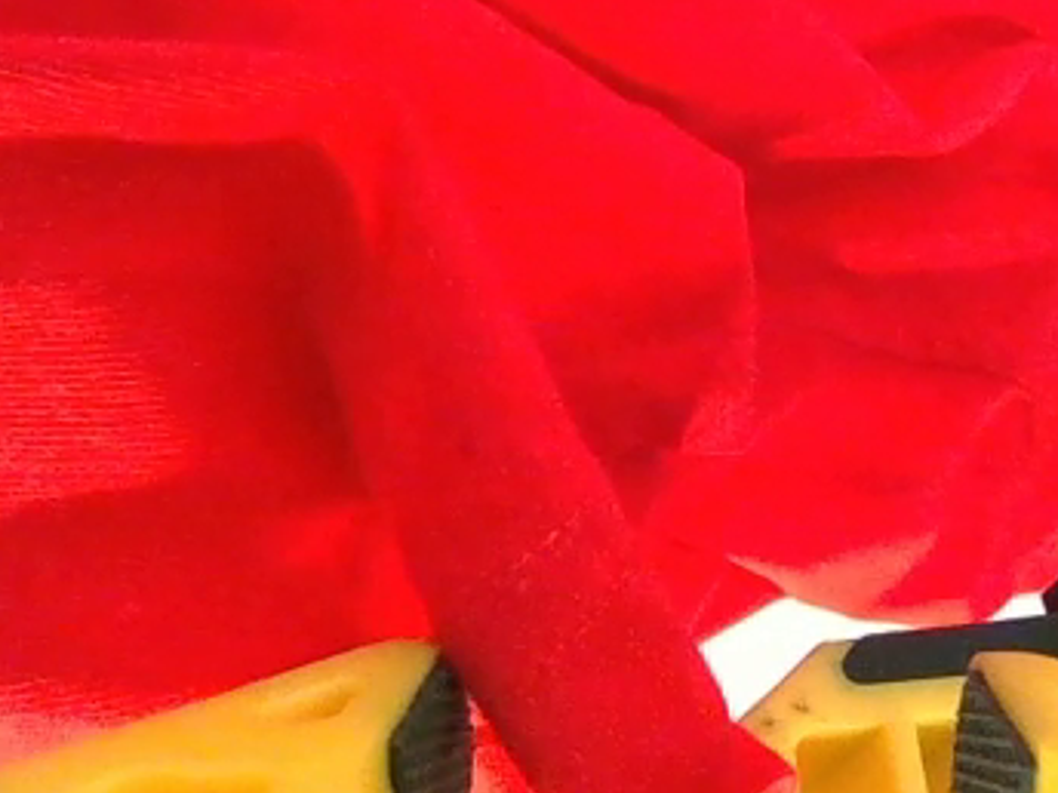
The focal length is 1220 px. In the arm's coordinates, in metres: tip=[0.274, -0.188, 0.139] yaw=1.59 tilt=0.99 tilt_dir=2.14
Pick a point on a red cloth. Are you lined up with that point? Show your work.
Red cloth: pixel (315, 109)
Going straight down, the gripper lands at: (710, 706)
Offset right in the image ≈ -0.017 m
Offset up in the image ≈ 0.047 m
Image right, in the arm's axes = (cos(yaw), sin(yaw)) = (cos(1.59), sin(1.59)) = (-0.019, 1.000)
Image up, in the arm's axes = (-sin(yaw), cos(yaw)) = (-1.000, -0.019)
Move = offset right × image right + offset up × image up = -0.017 × (-0.019, 1.000) + 0.047 × (-1.000, -0.019) = (-0.047, -0.018) m
Target = tip + move = (0.274, -0.188) + (-0.047, -0.018) = (0.227, -0.206) m
Distance to move = √((-0.047)² + (-0.018)²) = 0.050 m
Lined up (within 0.02 m)? 0.050 ≥ 0.02, so no
